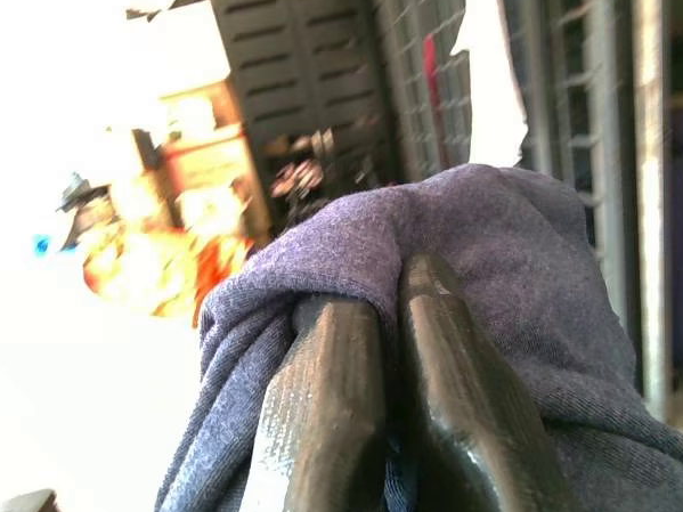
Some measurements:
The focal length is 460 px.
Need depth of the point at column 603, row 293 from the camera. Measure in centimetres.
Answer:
12.9 cm
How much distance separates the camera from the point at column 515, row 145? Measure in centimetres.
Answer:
109.5 cm
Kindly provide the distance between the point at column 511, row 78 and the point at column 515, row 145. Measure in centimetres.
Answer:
15.8 cm
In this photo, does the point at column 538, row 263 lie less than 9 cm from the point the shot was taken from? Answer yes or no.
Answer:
no
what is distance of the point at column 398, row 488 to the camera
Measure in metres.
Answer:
0.071 m
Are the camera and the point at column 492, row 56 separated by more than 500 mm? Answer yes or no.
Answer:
yes
